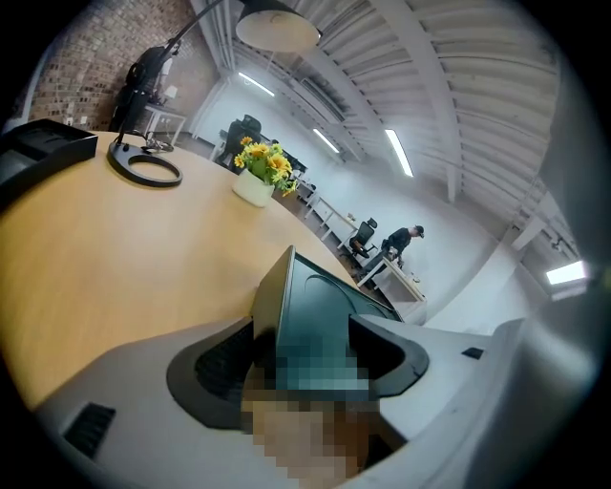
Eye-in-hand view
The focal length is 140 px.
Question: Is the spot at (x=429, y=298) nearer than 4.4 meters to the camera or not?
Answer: yes

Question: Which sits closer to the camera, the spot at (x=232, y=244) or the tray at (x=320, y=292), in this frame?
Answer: the tray at (x=320, y=292)

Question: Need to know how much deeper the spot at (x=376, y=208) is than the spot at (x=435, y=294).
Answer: about 1.43 meters

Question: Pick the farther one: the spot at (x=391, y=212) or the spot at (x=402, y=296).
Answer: the spot at (x=391, y=212)

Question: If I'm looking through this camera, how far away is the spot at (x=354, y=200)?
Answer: about 4.14 meters

